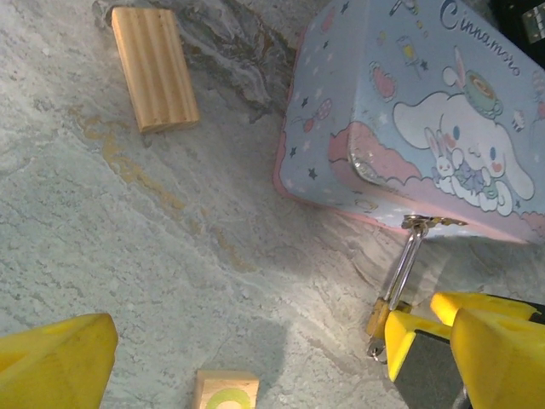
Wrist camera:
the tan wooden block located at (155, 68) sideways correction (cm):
left: 6.3
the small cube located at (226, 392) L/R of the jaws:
left
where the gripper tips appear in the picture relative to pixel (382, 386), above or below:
above
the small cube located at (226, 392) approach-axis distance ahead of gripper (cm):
4.0
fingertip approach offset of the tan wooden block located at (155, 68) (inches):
4.3
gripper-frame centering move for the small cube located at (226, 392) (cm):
left: 2.7, then down: 8.4
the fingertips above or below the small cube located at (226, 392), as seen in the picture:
above
